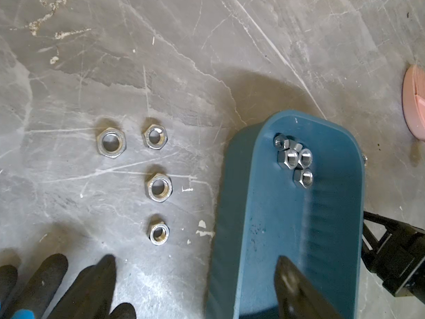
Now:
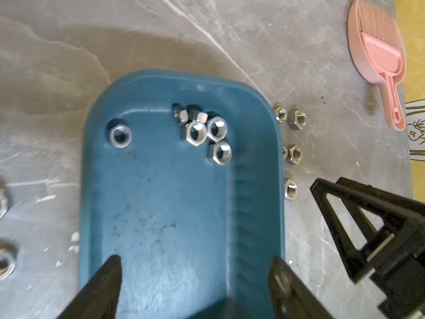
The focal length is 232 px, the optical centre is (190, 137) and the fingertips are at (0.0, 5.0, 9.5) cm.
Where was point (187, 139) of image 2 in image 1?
[285, 163]
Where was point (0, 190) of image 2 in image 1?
[167, 178]
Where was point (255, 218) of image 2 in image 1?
[330, 237]
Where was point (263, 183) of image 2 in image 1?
[343, 210]
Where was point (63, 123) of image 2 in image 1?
[204, 135]
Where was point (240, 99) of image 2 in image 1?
[335, 139]
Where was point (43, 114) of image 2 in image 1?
[193, 126]
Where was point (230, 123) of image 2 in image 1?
[315, 155]
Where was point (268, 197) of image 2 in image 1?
[348, 222]
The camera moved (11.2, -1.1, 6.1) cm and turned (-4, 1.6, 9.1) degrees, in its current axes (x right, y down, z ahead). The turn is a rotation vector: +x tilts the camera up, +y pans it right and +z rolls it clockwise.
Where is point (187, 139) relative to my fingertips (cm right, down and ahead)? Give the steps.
Same point in image 1: (285, 163)
Lens distortion: small
Corrected for the turn = (285, 163) rotated by (4, -1.6, -9.1) degrees = (279, 132)
Parallax in x = 279 - 187 = 92 px
Pixels from centre = 279 - 190 = 89 px
Depth = (focal length * move right - pixels from centre * move ahead) / parallax = (232 * 11.2 - 89 * 6.1) / 92 = (2598.4 - 542.9) / 92 = 2055.5 / 92 = 22.3 cm
Right of the camera = (x - centre x) * depth / focal length = (187 - 190) * 22.3 / 232 = -0.3 cm
Down from the camera = (y - centre y) * depth / focal length = (139 - 137) * 22.3 / 232 = 0.2 cm
From the fingertips = (right, down, depth) - fingertips = (-0.3, 0.2, 22.3) - (0.0, 5.0, 9.5) = (-0.3, -4.8, 12.8) cm
Would the fingertips close on that exact spot? no
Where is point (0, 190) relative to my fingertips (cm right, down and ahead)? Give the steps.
Same point in image 1: (167, 178)
Lens distortion: small
Corrected for the turn = (167, 178) rotated by (4, -1.6, -9.1) degrees = (166, 165)
Parallax in x = 166 - 0 = 166 px
Pixels from centre = 166 - 190 = -24 px
Depth = (focal length * move right - pixels from centre * move ahead) / parallax = (232 * 11.2 - (-24) * 6.1) / 166 = (2598.4 - (-146.4)) / 166 = 2744.8 / 166 = 16.5 cm
Right of the camera ≈ -13.6 cm
Down from the camera ≈ 3.6 cm
From the fingertips = (right, down, depth) - fingertips = (-13.6, 3.6, 16.5) - (0.0, 5.0, 9.5) = (-13.6, -1.4, 7.0) cm
Would the fingertips close on that exact spot? no
